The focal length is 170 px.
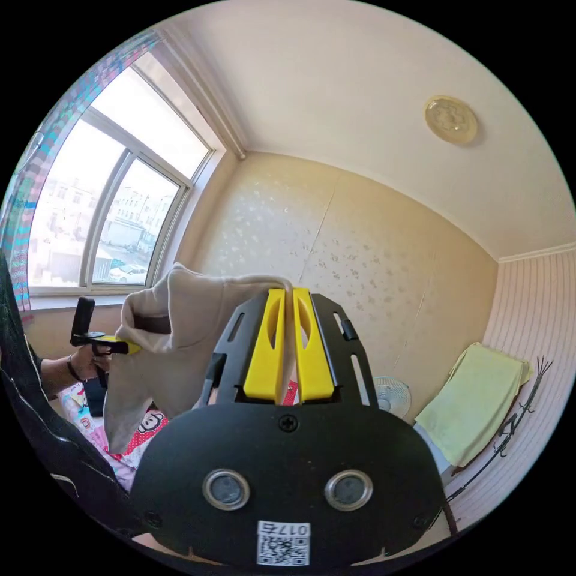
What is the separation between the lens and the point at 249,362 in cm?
6.9

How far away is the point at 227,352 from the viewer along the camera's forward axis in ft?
0.236

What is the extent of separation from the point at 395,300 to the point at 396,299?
0.053ft

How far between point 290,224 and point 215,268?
85.6 cm

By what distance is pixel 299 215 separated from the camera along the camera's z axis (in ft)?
4.767

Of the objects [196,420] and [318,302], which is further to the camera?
[318,302]

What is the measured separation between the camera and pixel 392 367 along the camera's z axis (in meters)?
1.308

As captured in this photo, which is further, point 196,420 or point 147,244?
point 147,244

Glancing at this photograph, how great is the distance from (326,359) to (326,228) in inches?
59.64

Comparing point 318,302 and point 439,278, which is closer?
point 318,302

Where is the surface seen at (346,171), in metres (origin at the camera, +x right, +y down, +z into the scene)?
(0.583, -1.225, 1.362)

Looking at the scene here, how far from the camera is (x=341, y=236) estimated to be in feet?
4.588

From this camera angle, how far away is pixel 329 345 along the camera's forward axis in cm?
7.6

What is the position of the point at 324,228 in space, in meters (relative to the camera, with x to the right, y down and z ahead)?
(0.324, -0.589, 1.422)

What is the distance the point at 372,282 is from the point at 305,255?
0.631 metres

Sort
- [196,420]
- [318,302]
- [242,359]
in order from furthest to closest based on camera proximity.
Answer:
[318,302] > [242,359] > [196,420]

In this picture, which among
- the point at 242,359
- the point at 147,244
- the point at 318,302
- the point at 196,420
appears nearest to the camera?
the point at 196,420

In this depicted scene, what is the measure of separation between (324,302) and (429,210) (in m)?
1.998

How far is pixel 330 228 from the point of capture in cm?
141.3

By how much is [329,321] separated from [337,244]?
1.452 m

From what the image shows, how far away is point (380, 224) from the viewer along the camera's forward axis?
4.368 feet

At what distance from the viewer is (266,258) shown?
151.4 cm

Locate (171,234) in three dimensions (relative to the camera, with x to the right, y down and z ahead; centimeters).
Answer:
(-114.6, -58.9, 136.7)
